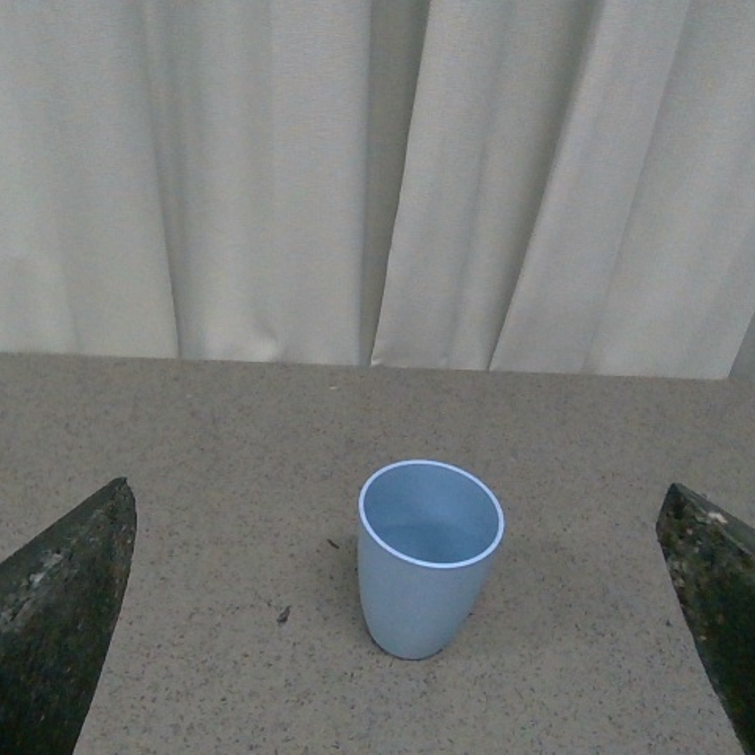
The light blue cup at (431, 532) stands ten centimetres high.
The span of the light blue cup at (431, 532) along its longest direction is twelve centimetres.
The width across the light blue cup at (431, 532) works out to seven centimetres.
